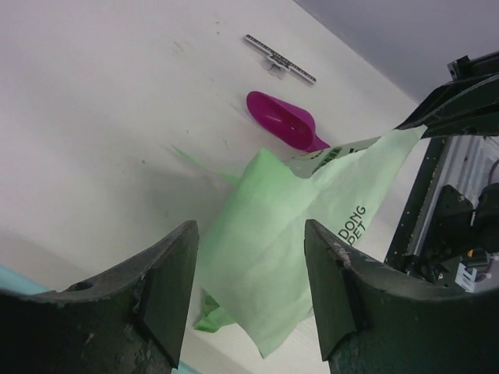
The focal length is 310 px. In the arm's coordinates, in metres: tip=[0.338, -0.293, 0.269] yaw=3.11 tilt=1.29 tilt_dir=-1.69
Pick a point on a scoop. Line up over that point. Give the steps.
Scoop: pixel (290, 122)
Where the gripper would land: (228, 244)
Error right in the image ~ 0.127 m
Error up in the image ~ 0.223 m
Image right, in the arm's axes = (cos(yaw), sin(yaw)) = (cos(3.11), sin(3.11)) = (-1.000, 0.032)
Image up, in the arm's axes = (-sin(yaw), cos(yaw)) = (-0.032, -1.000)
Move = error right * image right + error up * image up = 0.127 * (-1.000, 0.032) + 0.223 * (-0.032, -1.000) = (-0.134, -0.219) m
New position = tip + move = (0.338, -0.293) + (-0.134, -0.219) = (0.204, -0.512) m
Length of the move = sqrt((-0.134)**2 + (-0.219)**2) = 0.257 m
Lined up before the move (within 0.02 m)? 0.257 >= 0.02, so no
